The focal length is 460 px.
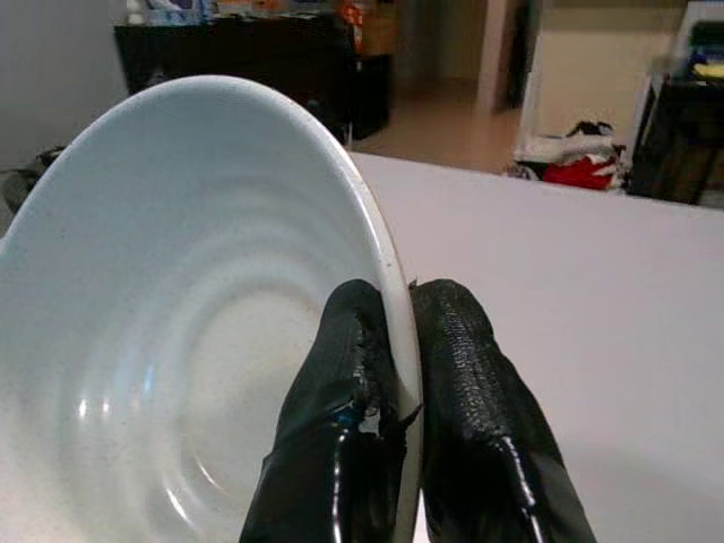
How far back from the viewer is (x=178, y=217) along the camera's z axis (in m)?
0.145

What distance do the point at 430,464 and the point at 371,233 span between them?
0.124ft

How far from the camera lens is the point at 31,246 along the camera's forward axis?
0.472 ft

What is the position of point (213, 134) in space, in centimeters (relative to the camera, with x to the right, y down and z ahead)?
(-4.0, -3.5, 12.2)

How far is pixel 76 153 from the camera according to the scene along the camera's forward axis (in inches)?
5.32

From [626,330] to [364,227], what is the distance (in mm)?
357

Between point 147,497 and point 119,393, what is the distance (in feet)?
0.113

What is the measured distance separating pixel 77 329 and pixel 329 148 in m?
0.118

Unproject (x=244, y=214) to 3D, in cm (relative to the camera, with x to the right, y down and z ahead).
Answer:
(-3.5, -1.5, 13.6)

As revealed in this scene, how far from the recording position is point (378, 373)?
0.066 meters

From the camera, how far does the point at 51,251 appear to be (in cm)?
14.6

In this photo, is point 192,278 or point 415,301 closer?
point 415,301

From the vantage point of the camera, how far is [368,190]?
0.277 ft

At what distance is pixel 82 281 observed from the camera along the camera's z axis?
15.1cm

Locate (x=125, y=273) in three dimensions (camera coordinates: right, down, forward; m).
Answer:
(-0.079, 0.002, 0.153)

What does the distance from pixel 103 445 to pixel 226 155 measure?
0.101m

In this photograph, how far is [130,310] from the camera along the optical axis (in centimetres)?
15.5

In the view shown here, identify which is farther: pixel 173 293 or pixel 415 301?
pixel 173 293

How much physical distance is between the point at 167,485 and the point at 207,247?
74mm

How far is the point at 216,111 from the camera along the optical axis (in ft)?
0.373
